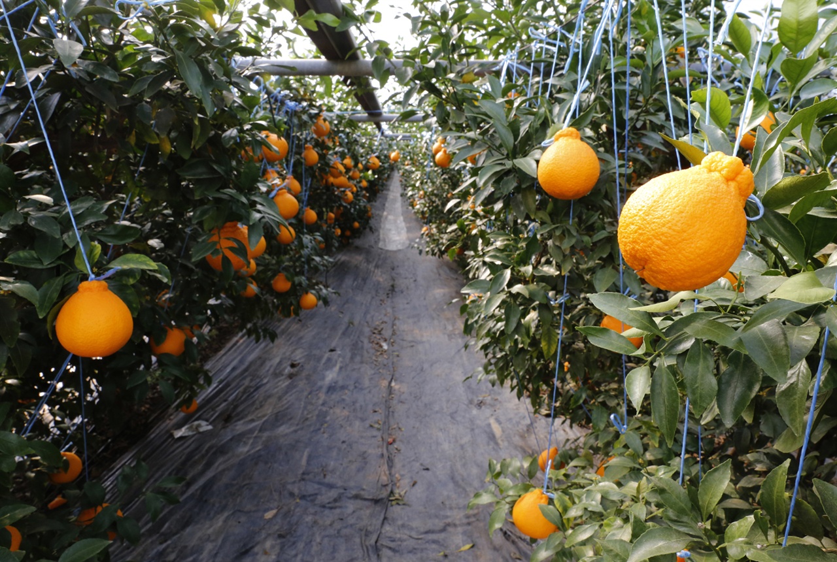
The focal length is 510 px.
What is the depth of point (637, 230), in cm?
39.8
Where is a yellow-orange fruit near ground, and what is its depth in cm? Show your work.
Pixel: (687, 224)
Edges: (637, 272), (746, 167)
Size in the image = √((746 − 637)² + (272 − 167)²) = 151 px
Physical size ≈ 11.0 cm
Depth = focal length × physical size / size in the image = 510 × 11.0 / 151 = 37.2 cm
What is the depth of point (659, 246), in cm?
38.2
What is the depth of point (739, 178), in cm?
36.5
